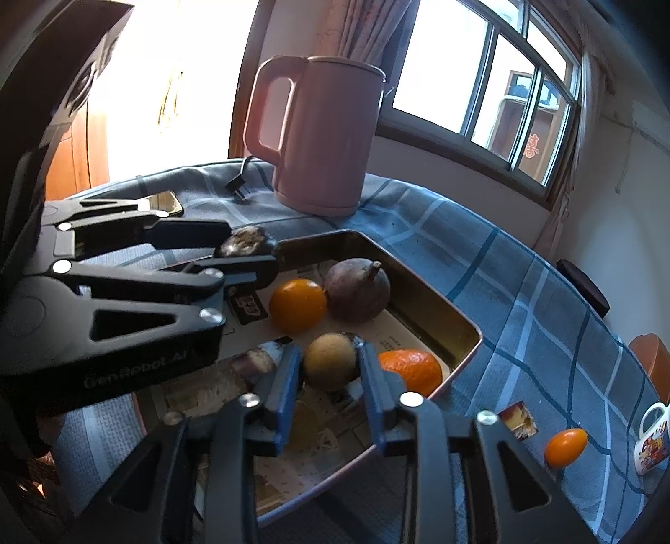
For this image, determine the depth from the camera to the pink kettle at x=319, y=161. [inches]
about 12.3 inches
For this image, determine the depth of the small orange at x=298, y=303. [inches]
about 6.5 inches
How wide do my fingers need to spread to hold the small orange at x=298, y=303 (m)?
about 0.040 metres
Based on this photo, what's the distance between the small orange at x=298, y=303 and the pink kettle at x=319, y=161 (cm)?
about 23.1 centimetres
